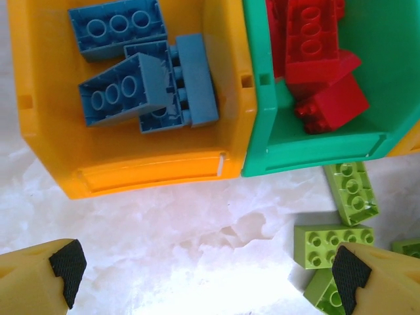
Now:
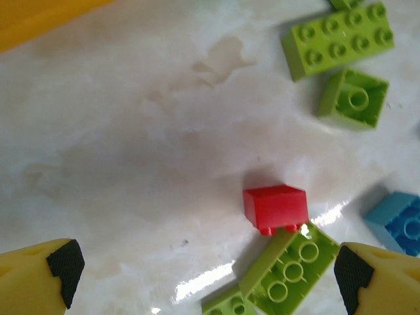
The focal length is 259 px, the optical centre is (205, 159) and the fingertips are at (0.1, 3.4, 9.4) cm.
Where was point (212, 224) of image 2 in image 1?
out of view
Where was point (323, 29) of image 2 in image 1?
[327, 240]
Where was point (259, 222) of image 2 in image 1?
out of view
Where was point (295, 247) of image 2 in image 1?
out of view
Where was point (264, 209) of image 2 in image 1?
out of view
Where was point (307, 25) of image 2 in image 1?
[316, 236]
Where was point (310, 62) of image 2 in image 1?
[311, 261]
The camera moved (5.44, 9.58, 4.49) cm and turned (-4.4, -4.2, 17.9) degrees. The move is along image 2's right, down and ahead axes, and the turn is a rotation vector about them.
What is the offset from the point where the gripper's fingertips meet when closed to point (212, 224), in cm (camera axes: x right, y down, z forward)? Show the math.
Match in image 1: out of view, so can't triangulate
Depth by eye ≈ 17.9 cm
Right of the camera = (x - centre x) × depth / focal length = (212 - 205) × 17.9 / 259 = 0.5 cm
Down from the camera = (y - centre y) × depth / focal length = (224 - 159) × 17.9 / 259 = 4.5 cm
From the fingertips = (right, down, depth) - fingertips = (0.5, 4.5, 17.9) - (0.1, 3.4, 9.4) = (0.4, 1.1, 8.5) cm
Would closing now pinch that exact spot? no
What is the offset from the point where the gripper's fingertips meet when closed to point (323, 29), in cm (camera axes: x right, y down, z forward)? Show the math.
Match in image 1: (327, 240)
Lens distortion: small
With the camera's turn undone = (327, 240) rotated by (4.4, 4.2, -17.9) degrees = (365, 177)
Disparity in y = 177 - 29 = 148 px
Pixels from centre = 177 - 159 = 18 px
Depth = (focal length × move down - pixels from centre × move ahead) / disparity = (259 × 9.58 - 18 × 4.49) / 148 = (2481.22 - 80.82) / 148 = 2400.4 / 148 = 16.2 cm
Right of the camera = (x - centre x) × depth / focal length = (323 - 205) × 16.2 / 259 = 7.4 cm
Down from the camera = (y - centre y) × depth / focal length = (29 - 159) × 16.2 / 259 = -8.1 cm
From the fingertips = (right, down, depth) - fingertips = (7.4, -8.1, 16.2) - (0.1, 3.4, 9.4) = (7.3, -11.5, 6.8) cm
Would closing now pinch that exact spot? no
